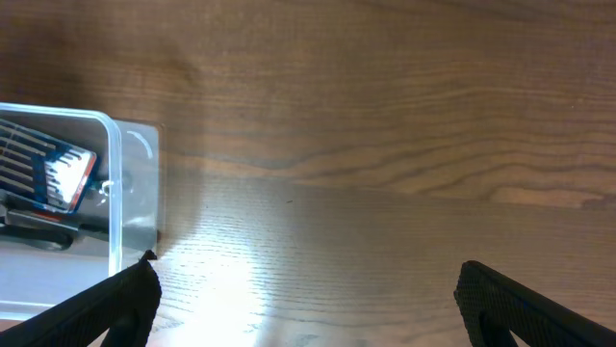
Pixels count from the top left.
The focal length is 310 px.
The off-center distance of the container at 45,276 from the gripper centerline is 31.4 cm left.
Looking down the gripper's axis, the fingertips are behind the container at 45,276 by 21.3 cm.
